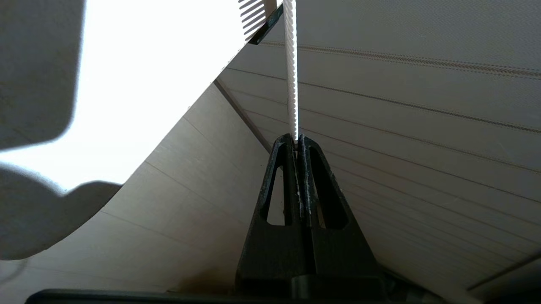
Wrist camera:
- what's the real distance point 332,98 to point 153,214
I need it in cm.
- approx. 79.9 centimetres
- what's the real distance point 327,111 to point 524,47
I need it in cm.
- approx. 44.2 centimetres
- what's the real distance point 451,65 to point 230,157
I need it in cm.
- approx. 96.4 centimetres
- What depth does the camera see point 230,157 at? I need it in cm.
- approx. 125.7 centimetres
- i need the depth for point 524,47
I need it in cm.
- approx. 36.0 centimetres
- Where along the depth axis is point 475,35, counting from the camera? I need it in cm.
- approx. 37.8 centimetres
